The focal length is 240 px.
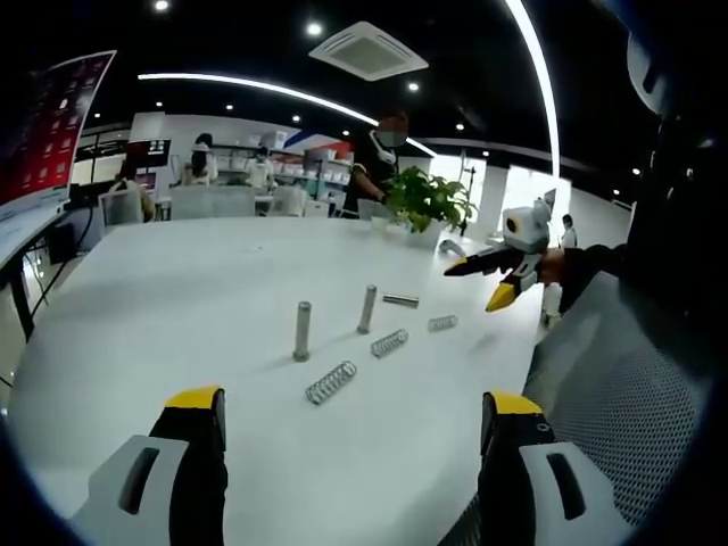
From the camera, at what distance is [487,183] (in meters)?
4.13

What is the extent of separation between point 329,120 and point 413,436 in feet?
17.39

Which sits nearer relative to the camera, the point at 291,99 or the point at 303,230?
the point at 303,230

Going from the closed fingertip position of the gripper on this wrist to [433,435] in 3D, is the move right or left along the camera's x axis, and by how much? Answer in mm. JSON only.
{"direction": "right", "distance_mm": 53}

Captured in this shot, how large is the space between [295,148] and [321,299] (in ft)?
15.69

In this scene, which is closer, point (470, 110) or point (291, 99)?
point (470, 110)

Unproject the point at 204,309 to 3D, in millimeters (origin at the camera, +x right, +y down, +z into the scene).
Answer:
(-199, 35, 258)

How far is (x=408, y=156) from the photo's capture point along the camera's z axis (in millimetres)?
5060

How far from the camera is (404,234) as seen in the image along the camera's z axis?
1265 mm

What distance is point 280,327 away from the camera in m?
0.27

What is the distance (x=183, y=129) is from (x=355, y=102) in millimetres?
3189

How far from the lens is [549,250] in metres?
0.30

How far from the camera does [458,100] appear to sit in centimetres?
271.1

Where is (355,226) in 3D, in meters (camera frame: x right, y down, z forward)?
(-0.029, -0.286, 1.219)

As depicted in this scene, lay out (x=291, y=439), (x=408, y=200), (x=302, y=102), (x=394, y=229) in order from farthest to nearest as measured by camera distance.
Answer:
(x=302, y=102) → (x=394, y=229) → (x=408, y=200) → (x=291, y=439)

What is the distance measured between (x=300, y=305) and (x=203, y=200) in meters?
1.10

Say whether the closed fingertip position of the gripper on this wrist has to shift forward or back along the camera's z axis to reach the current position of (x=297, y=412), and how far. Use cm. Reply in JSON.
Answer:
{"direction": "forward", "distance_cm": 4.3}

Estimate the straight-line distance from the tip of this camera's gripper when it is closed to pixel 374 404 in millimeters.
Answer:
79

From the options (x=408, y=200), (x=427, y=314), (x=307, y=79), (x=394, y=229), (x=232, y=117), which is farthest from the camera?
(x=232, y=117)

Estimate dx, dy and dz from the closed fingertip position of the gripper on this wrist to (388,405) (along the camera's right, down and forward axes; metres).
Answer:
(0.019, 0.044, 0.067)

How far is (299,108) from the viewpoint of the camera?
3747 millimetres

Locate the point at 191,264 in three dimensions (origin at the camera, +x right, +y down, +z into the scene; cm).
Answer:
(-33.0, -3.5, 38.5)

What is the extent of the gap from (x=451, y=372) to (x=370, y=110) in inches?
188.23

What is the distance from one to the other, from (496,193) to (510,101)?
206.2cm

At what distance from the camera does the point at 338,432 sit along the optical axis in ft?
0.49

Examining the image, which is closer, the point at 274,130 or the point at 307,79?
the point at 307,79

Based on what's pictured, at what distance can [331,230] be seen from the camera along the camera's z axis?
98.4 cm
